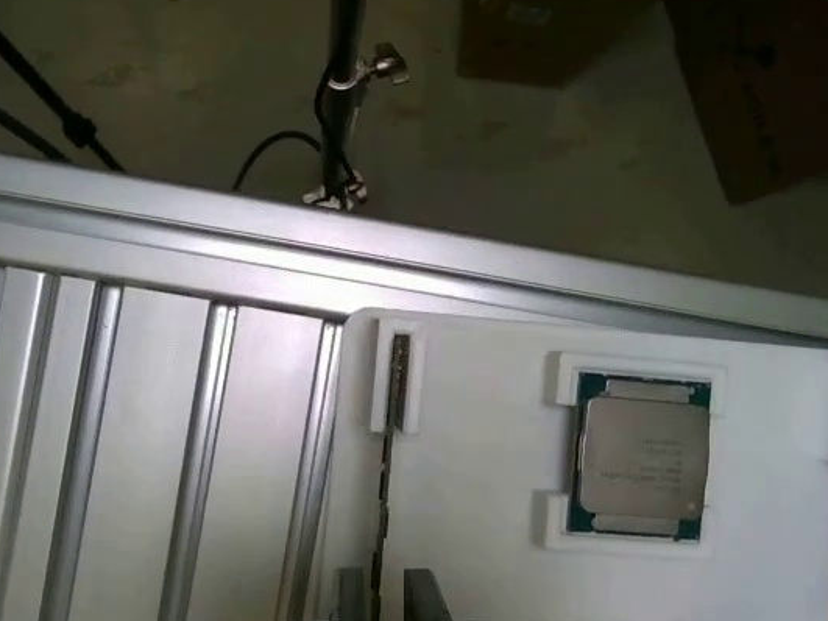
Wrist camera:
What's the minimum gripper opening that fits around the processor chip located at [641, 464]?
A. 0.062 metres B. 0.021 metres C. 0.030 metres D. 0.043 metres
D. 0.043 metres
